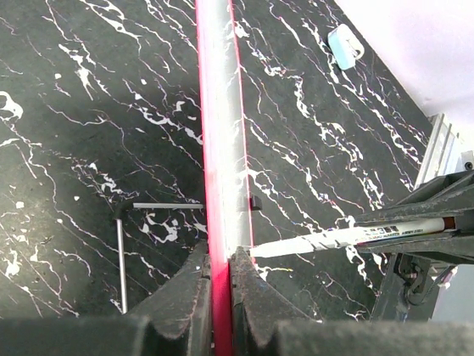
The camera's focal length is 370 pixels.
aligned with the white marker within 3.5 cm? Return a boolean.
false

What's the approach-axis offset to the white marker from the fingertips (centimeters)? Round it.
4 cm

